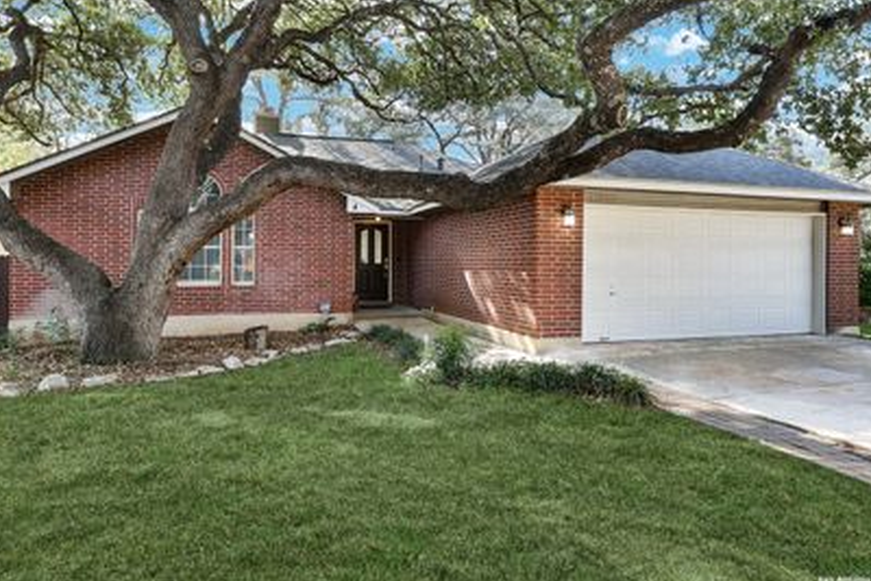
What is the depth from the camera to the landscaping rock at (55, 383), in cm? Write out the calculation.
Edge pixels: (36, 386), (70, 382)
Real size parallel to the image plane ≈ 40.5 cm
Apparent size = sqrt((70 - 36)^2 + (386 - 382)^2) = 34 px
Focal length ≈ 610 px
Distance from the camera = focal length * real size / apparent size = 610 * 40.5 / 34 = 726.6 cm
